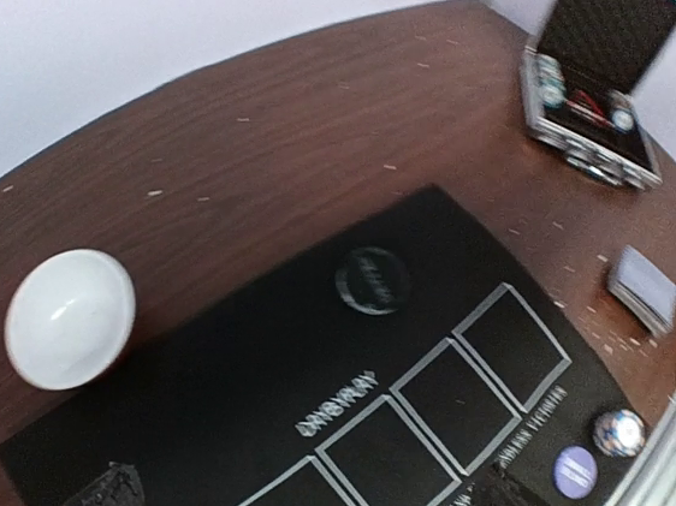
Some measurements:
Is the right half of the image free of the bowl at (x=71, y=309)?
yes
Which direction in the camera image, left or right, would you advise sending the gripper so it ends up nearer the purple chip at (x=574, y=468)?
right
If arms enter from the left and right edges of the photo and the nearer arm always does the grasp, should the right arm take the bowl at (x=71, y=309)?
no
